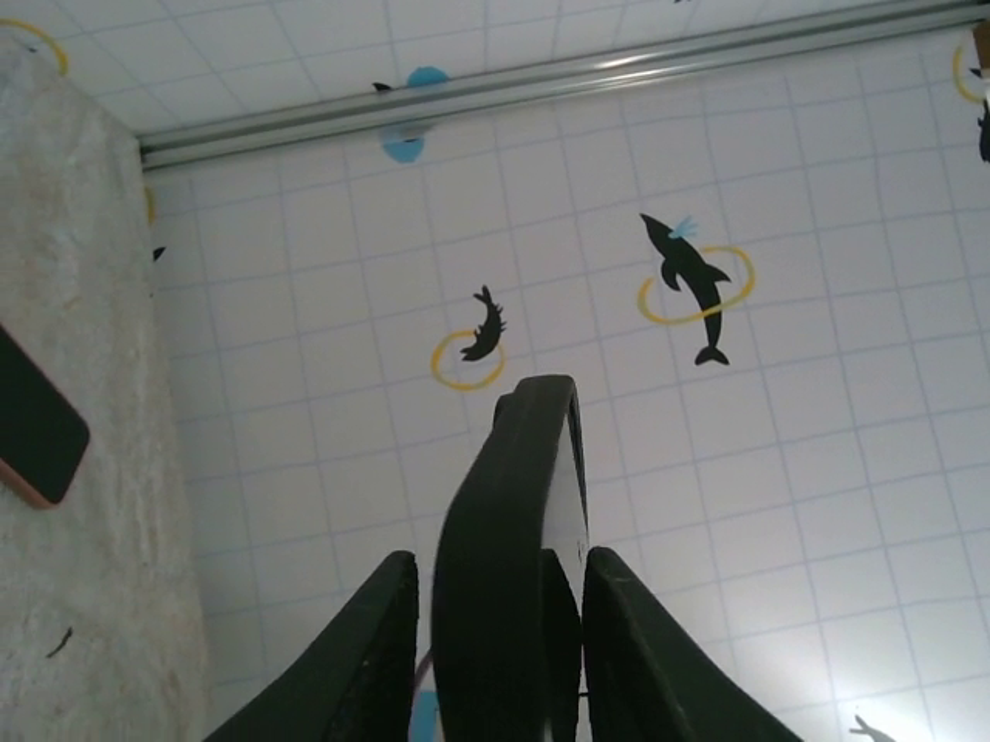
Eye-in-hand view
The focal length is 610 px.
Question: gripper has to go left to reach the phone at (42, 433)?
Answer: yep

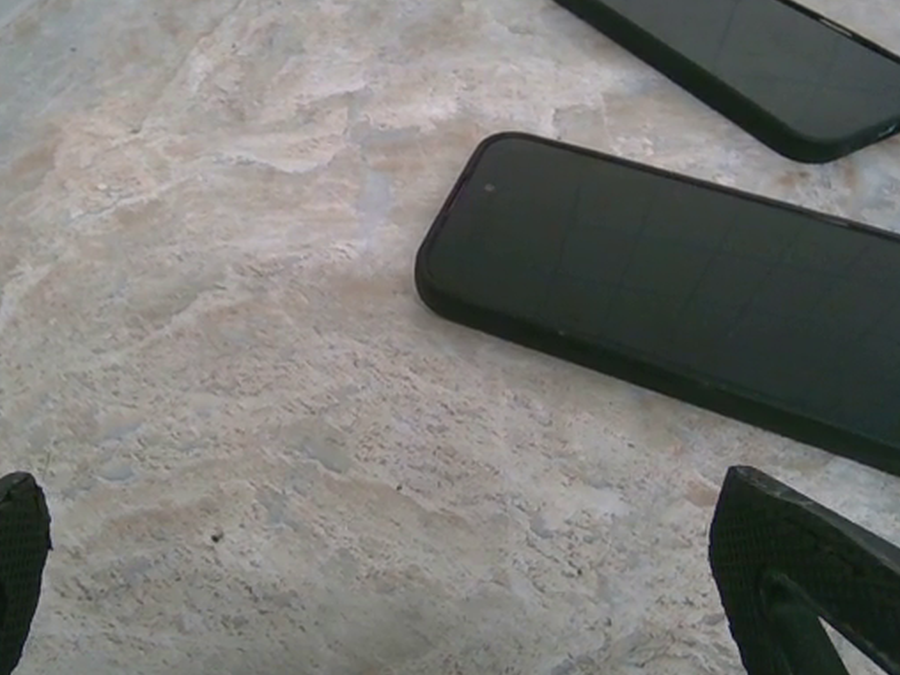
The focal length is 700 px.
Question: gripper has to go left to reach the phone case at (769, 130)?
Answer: nope

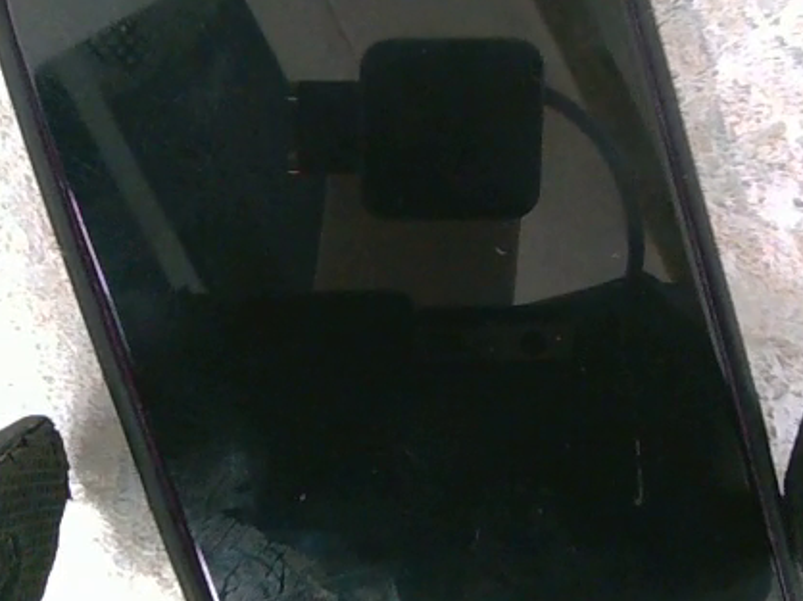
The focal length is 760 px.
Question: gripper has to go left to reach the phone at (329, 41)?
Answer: yep

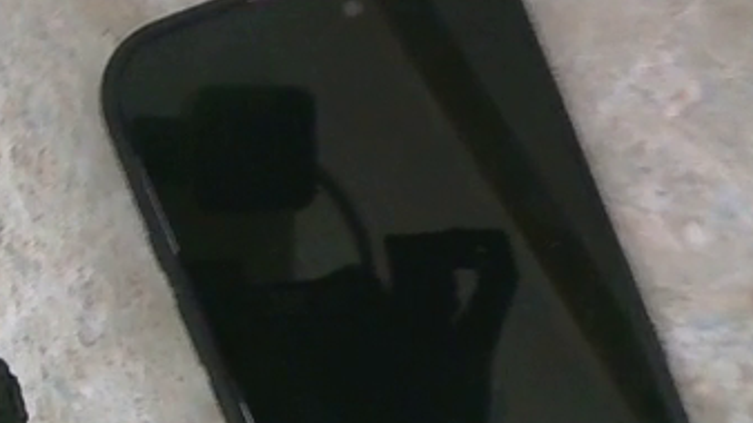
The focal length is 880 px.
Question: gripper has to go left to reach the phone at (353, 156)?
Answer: yep

